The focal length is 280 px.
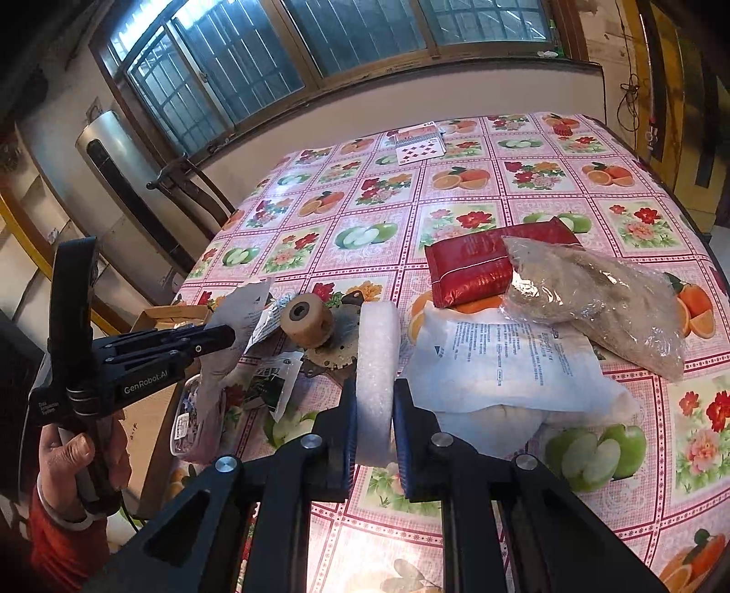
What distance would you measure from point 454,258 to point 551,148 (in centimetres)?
34.5

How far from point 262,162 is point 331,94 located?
61.7 centimetres

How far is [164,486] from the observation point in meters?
0.220

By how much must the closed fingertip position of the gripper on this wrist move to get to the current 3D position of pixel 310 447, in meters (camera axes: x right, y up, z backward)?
(-0.020, -0.003, 0.054)

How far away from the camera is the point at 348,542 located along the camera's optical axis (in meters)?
0.155

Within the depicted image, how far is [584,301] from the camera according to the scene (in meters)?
0.157

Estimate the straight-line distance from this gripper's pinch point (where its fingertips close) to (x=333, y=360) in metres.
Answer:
0.072

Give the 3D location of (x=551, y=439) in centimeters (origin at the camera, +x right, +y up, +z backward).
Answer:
(12.7, -8.8, -15.5)

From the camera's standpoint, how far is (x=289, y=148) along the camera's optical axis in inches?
52.00

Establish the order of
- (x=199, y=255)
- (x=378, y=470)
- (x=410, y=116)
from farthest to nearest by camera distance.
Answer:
(x=199, y=255)
(x=410, y=116)
(x=378, y=470)

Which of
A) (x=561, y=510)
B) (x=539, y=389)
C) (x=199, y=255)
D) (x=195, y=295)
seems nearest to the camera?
(x=561, y=510)

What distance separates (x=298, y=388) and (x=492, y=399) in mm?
181

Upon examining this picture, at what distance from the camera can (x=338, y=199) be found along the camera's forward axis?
1.494 ft

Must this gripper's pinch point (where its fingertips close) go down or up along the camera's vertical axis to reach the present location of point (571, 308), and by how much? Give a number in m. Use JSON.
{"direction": "up", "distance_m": 0.041}

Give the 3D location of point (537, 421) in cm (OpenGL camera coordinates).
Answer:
(9.9, -6.5, -13.9)

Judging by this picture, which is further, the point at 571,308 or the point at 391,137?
the point at 391,137

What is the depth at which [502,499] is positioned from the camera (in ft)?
0.201

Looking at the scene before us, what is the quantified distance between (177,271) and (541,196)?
7.668 ft

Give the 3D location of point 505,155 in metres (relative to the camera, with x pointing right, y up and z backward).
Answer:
(0.224, 0.266, -0.378)

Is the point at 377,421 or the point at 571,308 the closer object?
the point at 377,421

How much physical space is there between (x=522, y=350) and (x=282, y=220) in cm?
46.2

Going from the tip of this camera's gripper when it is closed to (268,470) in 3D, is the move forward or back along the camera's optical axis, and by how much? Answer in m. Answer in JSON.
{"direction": "back", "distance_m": 0.063}

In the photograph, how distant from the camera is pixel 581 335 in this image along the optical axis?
165 millimetres

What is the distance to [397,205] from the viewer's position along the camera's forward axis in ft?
1.234

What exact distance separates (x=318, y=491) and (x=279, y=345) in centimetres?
25.2

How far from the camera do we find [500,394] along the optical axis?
14.3 cm
